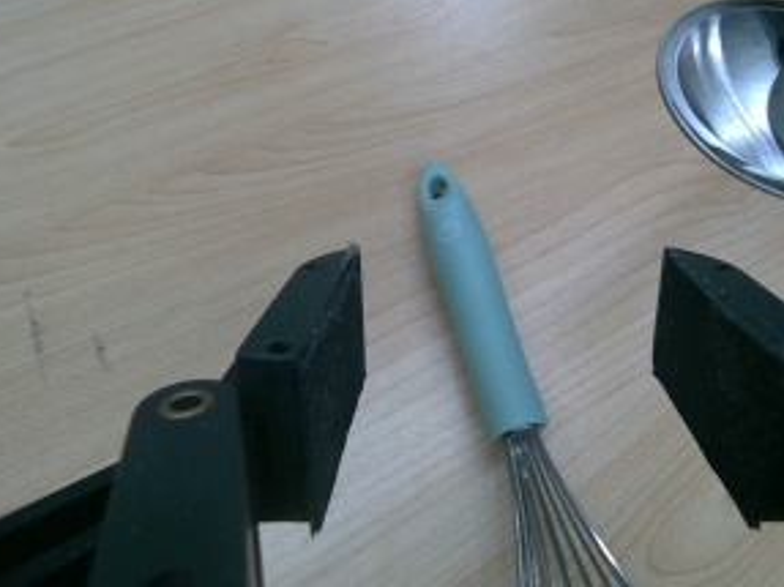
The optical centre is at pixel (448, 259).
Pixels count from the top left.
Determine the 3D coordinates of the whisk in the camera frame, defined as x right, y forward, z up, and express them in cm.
(3.9, 20.3, -10.1)

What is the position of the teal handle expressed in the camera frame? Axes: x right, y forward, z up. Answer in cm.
(0.2, 23.6, 0.8)

